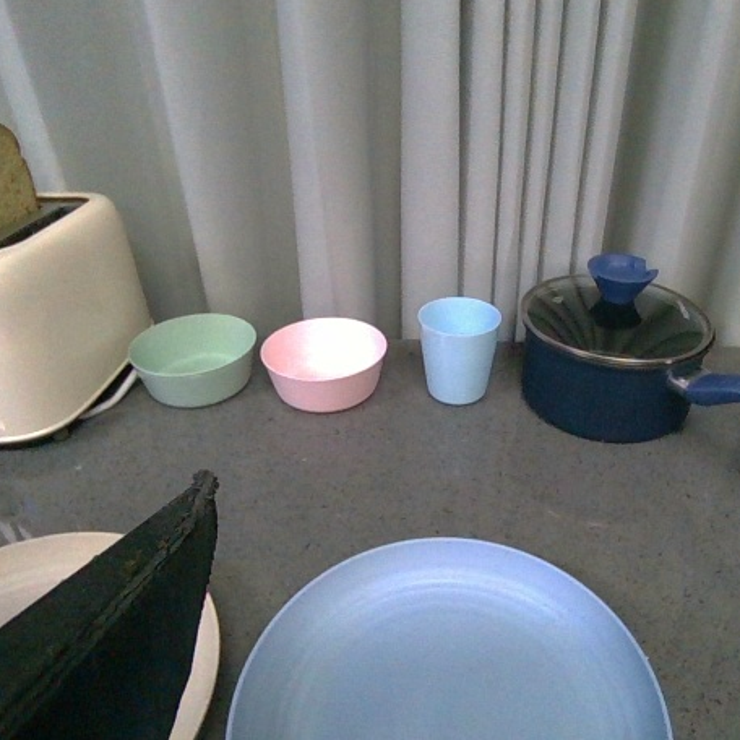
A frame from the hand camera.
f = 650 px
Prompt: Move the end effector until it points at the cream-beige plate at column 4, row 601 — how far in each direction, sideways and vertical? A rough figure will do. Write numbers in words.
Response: Twenty-seven centimetres to the left, twenty-six centimetres down

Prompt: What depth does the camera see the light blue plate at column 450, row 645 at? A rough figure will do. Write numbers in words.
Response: Thirty-eight centimetres

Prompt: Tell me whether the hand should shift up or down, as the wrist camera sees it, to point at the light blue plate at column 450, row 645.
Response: Down

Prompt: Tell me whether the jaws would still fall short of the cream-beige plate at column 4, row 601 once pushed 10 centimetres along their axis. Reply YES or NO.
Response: YES

